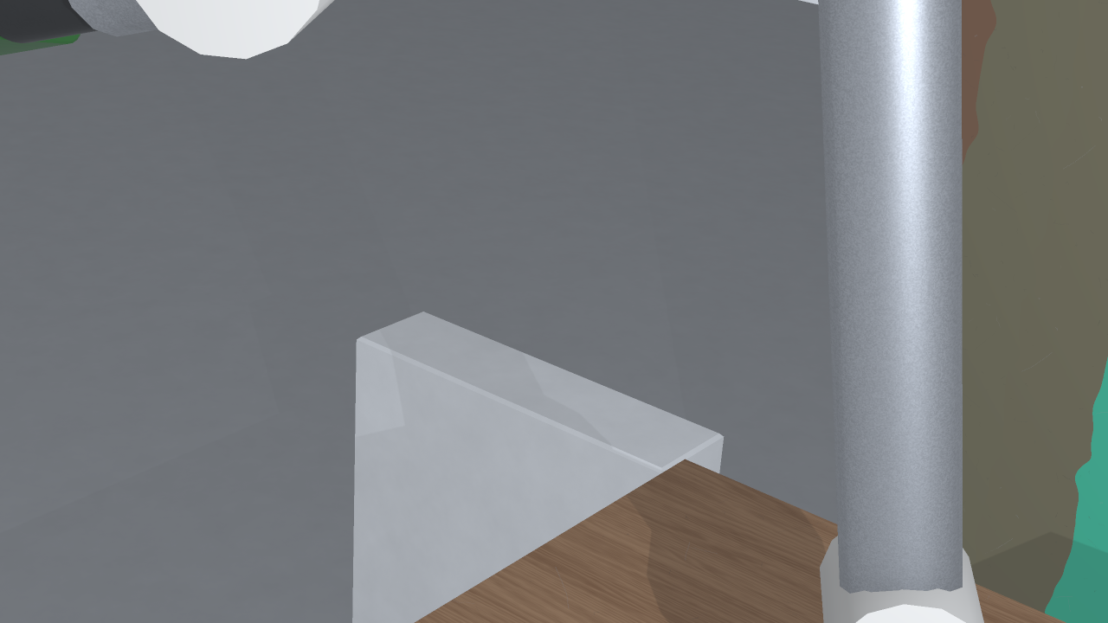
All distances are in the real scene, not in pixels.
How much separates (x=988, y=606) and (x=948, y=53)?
43.7 cm

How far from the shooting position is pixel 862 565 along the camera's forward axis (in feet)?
2.306

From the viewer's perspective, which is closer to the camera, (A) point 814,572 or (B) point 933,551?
(B) point 933,551

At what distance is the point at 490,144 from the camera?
406.6 centimetres

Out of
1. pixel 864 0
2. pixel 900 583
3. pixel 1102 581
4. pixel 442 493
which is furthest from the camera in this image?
pixel 442 493

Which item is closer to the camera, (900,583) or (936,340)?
(936,340)

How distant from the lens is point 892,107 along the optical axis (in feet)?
2.012

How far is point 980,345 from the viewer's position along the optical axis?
4.163ft

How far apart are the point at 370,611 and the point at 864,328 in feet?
4.707

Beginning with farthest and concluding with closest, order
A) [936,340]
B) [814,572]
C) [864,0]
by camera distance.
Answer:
1. [814,572]
2. [936,340]
3. [864,0]

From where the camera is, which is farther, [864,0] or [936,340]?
[936,340]

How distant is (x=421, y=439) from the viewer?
6.041 feet

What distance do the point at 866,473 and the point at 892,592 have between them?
0.189 feet

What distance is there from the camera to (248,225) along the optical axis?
3.452 meters

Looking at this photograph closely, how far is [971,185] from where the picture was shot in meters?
1.235

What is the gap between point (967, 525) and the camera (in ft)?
4.341

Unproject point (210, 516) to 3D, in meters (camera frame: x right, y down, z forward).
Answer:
(-0.509, 0.304, 2.370)

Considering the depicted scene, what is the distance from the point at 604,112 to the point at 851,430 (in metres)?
3.754

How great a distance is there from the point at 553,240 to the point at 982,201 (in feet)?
7.459

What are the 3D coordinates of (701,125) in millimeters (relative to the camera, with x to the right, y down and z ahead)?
(400, -503, 4333)

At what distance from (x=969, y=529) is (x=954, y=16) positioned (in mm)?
794

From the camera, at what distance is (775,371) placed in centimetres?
294.8

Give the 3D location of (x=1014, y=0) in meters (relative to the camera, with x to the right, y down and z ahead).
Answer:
(0.337, -0.228, 1.172)
